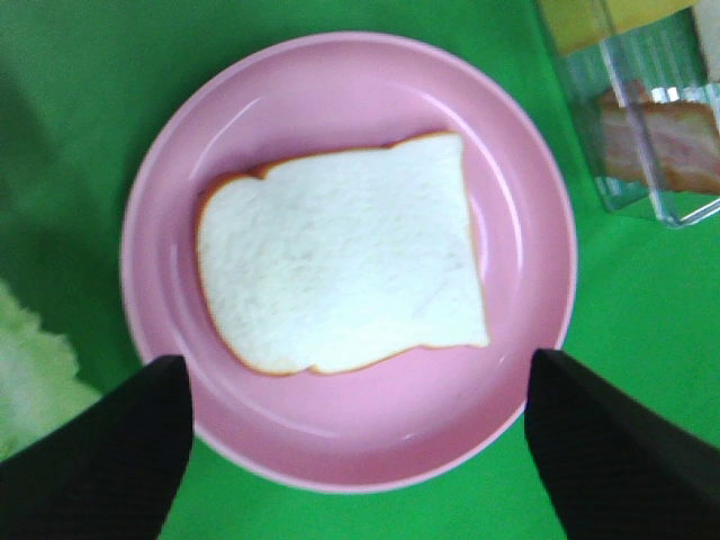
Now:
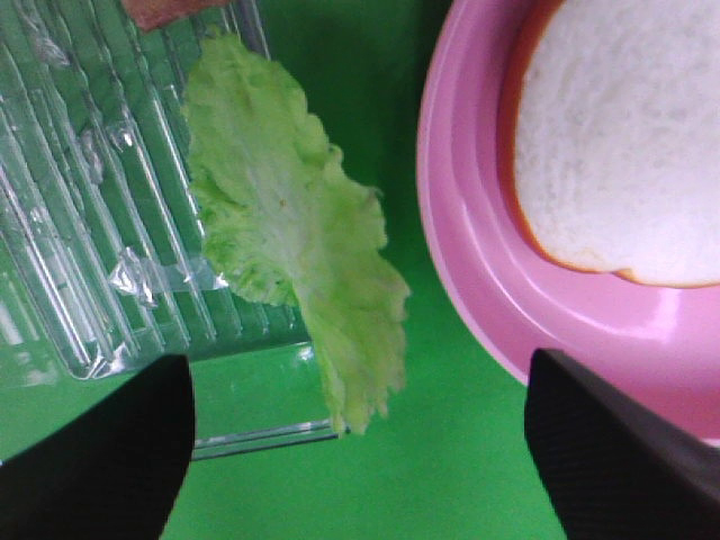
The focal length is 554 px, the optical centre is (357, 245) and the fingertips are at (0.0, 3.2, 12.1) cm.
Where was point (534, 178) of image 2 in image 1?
[227, 315]
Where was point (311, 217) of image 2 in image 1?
[26, 369]
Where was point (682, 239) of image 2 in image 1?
[340, 336]
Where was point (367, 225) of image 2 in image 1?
[62, 360]
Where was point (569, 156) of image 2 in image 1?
[246, 295]
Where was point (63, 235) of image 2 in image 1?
out of view
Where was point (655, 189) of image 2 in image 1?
[310, 306]
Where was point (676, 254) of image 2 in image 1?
[341, 347]
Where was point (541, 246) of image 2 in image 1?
[248, 364]
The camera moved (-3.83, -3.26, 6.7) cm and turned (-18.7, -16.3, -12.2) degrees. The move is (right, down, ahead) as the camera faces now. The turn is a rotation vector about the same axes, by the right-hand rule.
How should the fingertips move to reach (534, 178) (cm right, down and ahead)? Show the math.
Match in image 1: (227, 315)
Lens distortion: small
Corrected for the turn = (227, 315) rotated by (18.7, 16.3, 12.2) degrees = (394, 121)
Shift in x = 394 - 534 = -140 px
Pixels from centre = 394 - 357 = 37 px
Depth = (focal length · move right - pixels from centre · move ahead) / shift = (554 · (-3.83) - 37 · 6.7) / (-140) = (-2121.82 - 247.9) / (-140) = -2369.72 / (-140) = 16.9 cm
Right of the camera = (x - centre x) · depth / focal length = (534 - 357) · 16.9 / 554 = 5.4 cm
Down from the camera = (y - centre y) · depth / focal length = (178 - 245) · 16.9 / 554 = -2.0 cm
From the fingertips = (right, down, depth) - fingertips = (5.4, -2.0, 16.9) - (0.0, 3.2, 12.1) = (5.4, -5.2, 4.8) cm
Between the fingers? no
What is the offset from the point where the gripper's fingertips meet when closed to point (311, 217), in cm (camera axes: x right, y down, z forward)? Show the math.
Match in image 1: (26, 369)
Lens distortion: small
Corrected for the turn = (26, 369) rotated by (18.7, 16.3, 12.2) degrees = (215, 134)
Shift in x = 215 - 311 = -96 px
Pixels from centre = 215 - 357 = -142 px
Depth = (focal length · move right - pixels from centre · move ahead) / shift = (554 · (-3.83) - (-142) · 6.7) / (-96) = (-2121.82 - (-951.4)) / (-96) = -1170.42 / (-96) = 12.2 cm
Right of the camera = (x - centre x) · depth / focal length = (311 - 357) · 12.2 / 554 = -1.0 cm
Down from the camera = (y - centre y) · depth / focal length = (217 - 245) · 12.2 / 554 = -0.6 cm
From the fingertips = (right, down, depth) - fingertips = (-1.0, -0.6, 12.2) - (0.0, 3.2, 12.1) = (-1.0, -3.8, 0.1) cm
Between the fingers? no
